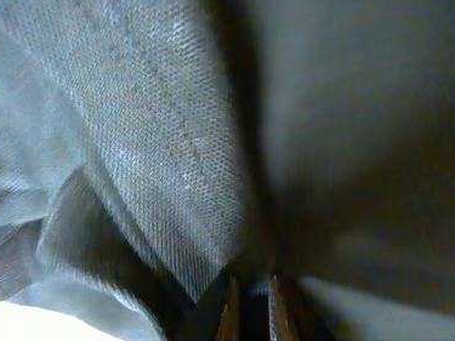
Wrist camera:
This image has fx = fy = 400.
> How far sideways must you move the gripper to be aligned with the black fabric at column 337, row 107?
Right: 0.020 meters
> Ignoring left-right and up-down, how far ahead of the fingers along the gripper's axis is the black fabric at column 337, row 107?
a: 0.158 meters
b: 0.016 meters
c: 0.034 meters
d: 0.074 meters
b
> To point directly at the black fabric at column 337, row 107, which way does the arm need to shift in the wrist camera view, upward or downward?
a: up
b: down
a
